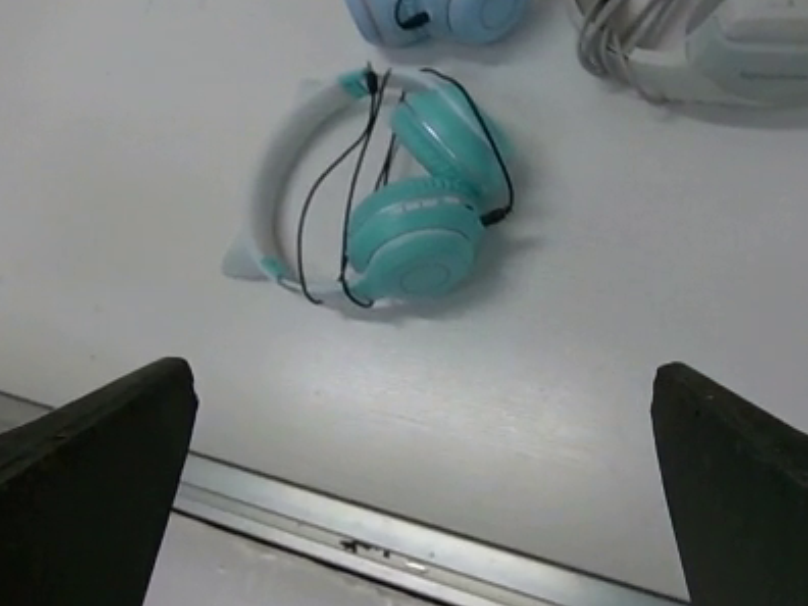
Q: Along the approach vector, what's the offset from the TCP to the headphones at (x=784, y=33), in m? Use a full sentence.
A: The forward offset of the headphones at (x=784, y=33) from the gripper's fingertips along the tool axis is 0.305 m.
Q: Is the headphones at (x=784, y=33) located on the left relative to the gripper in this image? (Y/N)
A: N.
